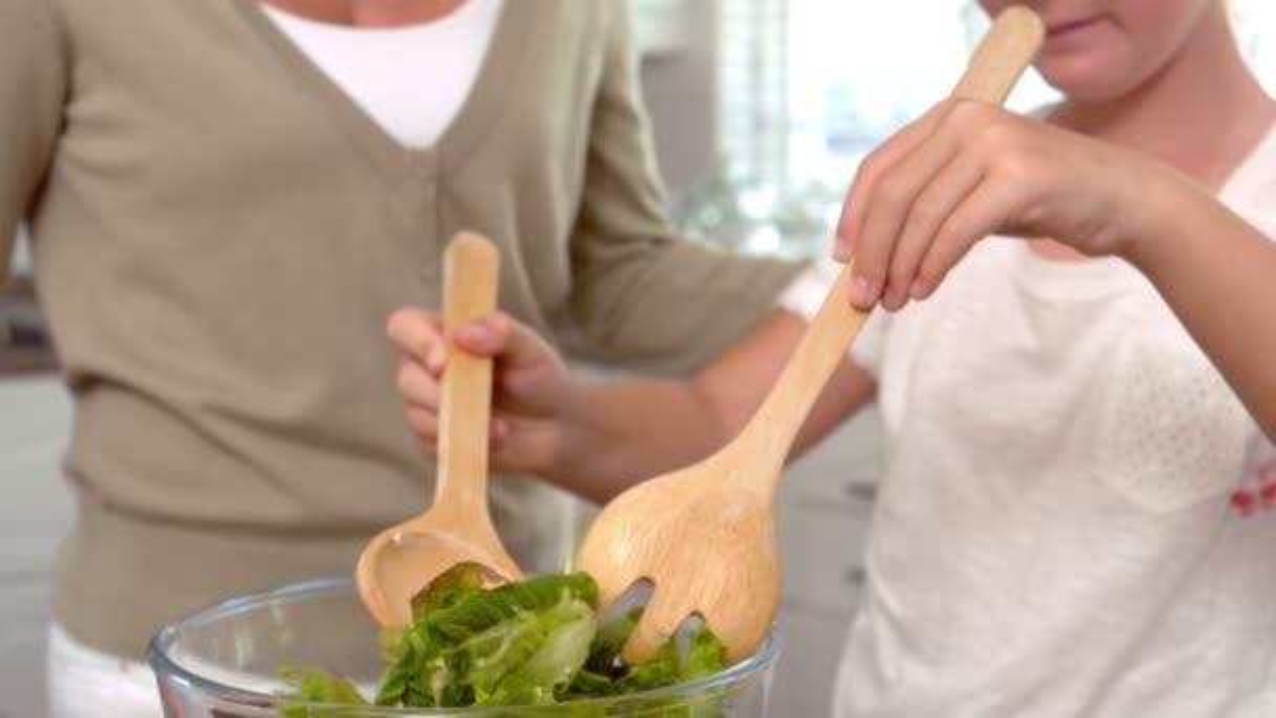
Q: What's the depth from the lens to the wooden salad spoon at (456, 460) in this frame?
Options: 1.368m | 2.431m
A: 1.368m
